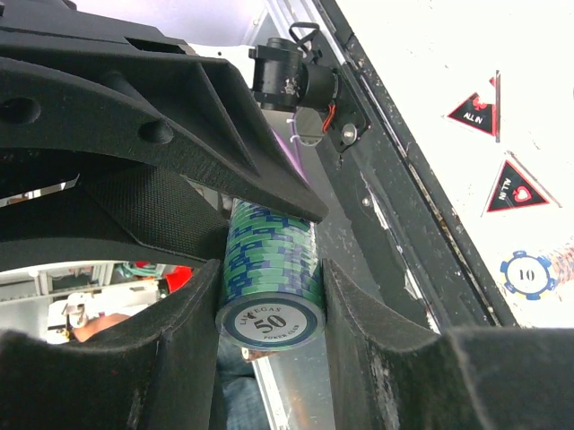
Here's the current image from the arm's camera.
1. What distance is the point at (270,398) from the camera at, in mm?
748 millimeters
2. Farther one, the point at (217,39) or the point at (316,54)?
The point at (217,39)
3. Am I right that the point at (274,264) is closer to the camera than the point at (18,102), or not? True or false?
False
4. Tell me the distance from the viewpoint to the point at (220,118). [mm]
131 millimeters
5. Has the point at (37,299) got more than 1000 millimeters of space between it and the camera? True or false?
True
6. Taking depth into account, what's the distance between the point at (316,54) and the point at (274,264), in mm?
517 millimeters
